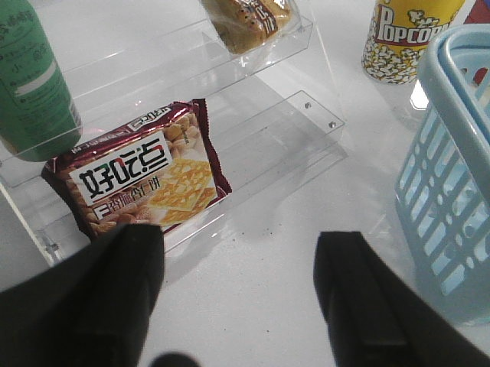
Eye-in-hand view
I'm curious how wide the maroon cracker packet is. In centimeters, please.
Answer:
About 13.5 cm, judging by the image.
